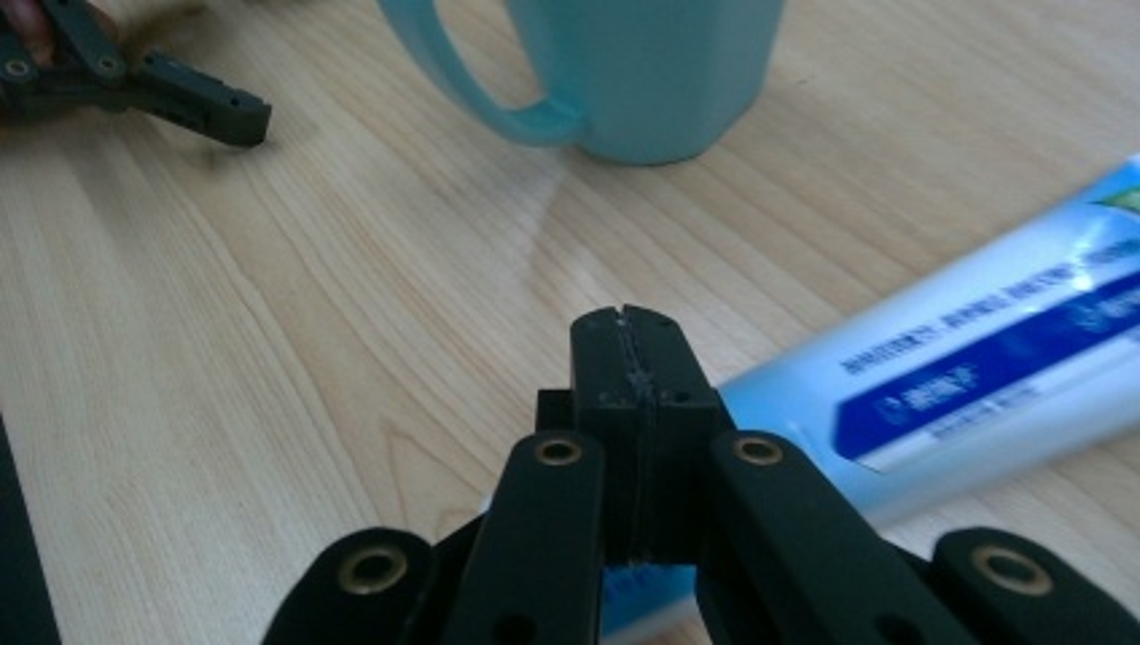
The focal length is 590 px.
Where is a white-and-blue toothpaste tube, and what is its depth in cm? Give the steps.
Position in the image: (974, 377)
Edge pixels: (931, 278), (1033, 464)
Apparent size = √((1033 − 931)² + (464 − 278)²) = 212 px
True size ≈ 4.2 cm
Distance = focal length × true size ÷ apparent size = 590 × 4.2 ÷ 212 = 11.7 cm
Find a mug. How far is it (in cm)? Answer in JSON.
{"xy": [652, 65], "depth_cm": 14.8}
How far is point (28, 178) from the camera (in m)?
0.244
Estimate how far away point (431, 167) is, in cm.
20.3
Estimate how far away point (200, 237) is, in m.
0.210
